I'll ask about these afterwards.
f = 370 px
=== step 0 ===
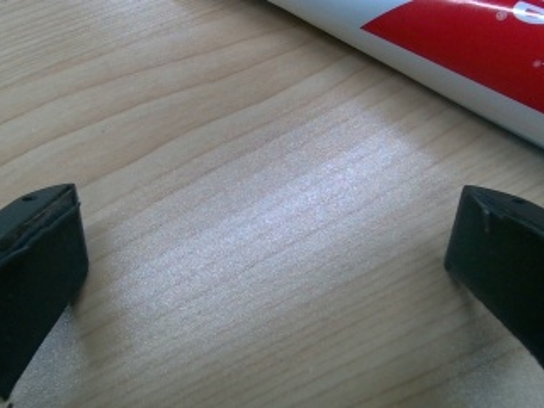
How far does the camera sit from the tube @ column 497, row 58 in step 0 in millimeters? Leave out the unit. 102
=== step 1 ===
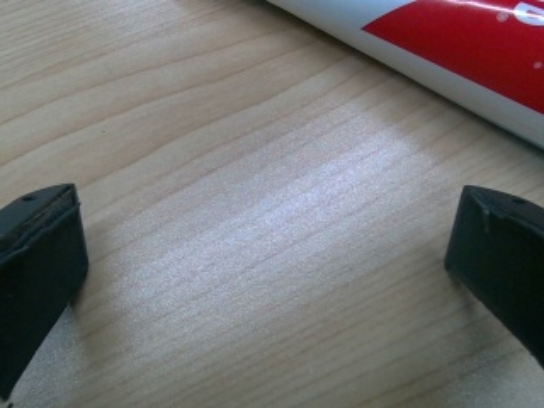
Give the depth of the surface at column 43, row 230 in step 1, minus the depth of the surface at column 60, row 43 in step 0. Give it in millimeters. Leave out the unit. -55
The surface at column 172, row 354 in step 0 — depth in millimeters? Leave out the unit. 88
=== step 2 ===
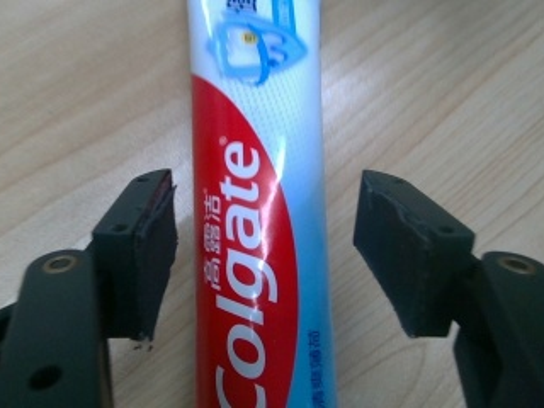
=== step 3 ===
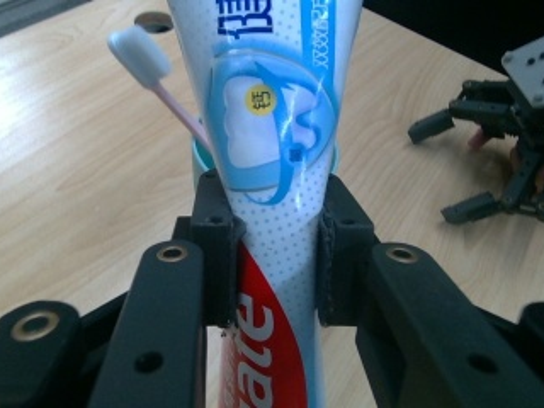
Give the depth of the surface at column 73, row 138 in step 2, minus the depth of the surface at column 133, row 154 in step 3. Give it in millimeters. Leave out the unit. -192
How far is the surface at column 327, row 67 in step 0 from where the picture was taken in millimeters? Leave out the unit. 126
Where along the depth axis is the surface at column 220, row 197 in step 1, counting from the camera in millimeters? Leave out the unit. 105
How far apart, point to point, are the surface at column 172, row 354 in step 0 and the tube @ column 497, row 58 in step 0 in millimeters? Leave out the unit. 114
